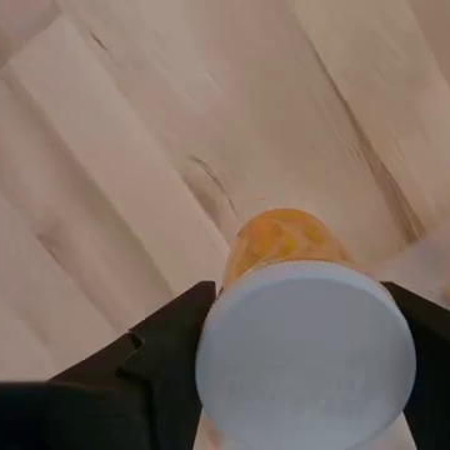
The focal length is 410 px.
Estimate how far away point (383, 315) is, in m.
0.076
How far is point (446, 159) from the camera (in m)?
0.207
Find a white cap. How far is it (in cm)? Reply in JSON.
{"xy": [305, 361], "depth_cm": 7.7}
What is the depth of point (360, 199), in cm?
21.5
